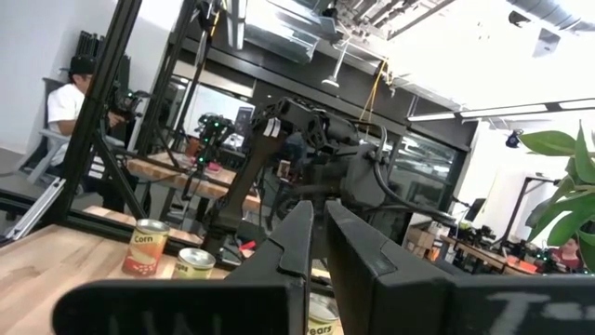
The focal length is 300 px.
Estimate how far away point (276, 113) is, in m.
0.59
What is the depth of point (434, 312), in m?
0.04
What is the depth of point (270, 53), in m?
5.04
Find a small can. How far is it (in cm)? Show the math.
Position in the image: (152, 231)
Edges: (129, 242), (162, 253)
Size in pixels = √((162 − 129)² + (253 − 242)²) = 35 px
Actual size ≈ 6.6 cm
Depth = focal length × actual size / size in pixels = 300 × 6.6 / 35 = 56.6 cm
